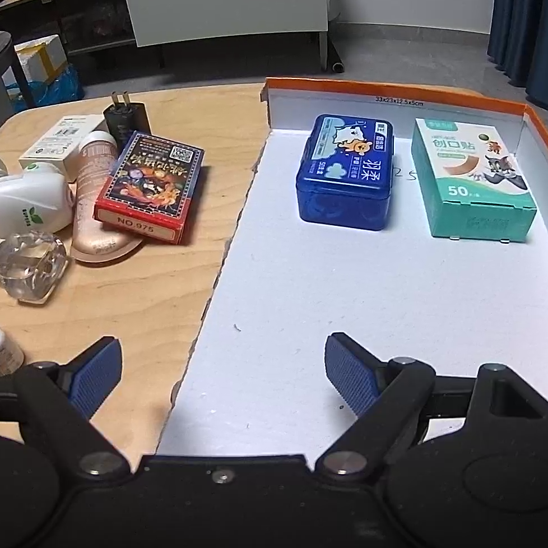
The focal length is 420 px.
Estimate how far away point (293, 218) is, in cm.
27.2
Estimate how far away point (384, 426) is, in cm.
6.7
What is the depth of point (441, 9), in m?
1.367
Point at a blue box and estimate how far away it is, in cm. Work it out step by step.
Pixel: (347, 174)
Opposite edges: (299, 166), (392, 177)
Size in pixels = sqrt((392 - 299)^2 + (177 - 166)^2) = 94 px
Physical size: about 5.8 cm
Distance = focal length * physical size / size in pixels = 420 * 5.8 / 94 = 25.9 cm
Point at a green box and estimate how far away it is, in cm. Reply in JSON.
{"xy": [473, 185], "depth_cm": 22.6}
